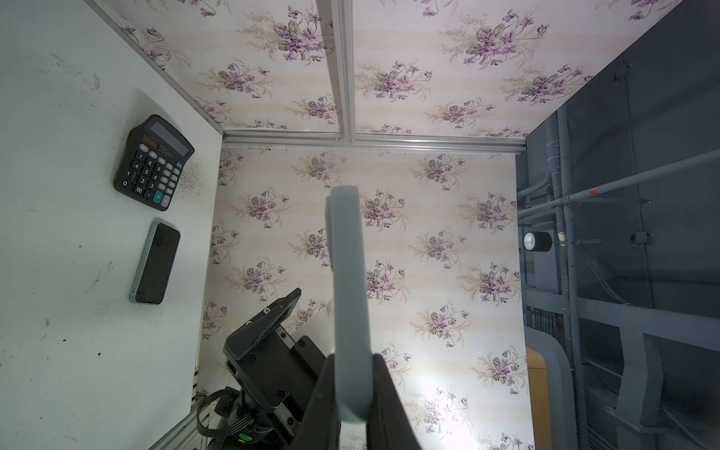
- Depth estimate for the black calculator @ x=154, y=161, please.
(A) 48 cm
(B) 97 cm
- A
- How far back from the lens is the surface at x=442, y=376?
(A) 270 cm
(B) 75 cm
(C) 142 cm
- B
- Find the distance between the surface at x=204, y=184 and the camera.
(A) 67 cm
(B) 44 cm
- A
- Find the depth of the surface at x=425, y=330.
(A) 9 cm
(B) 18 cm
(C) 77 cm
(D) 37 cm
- C
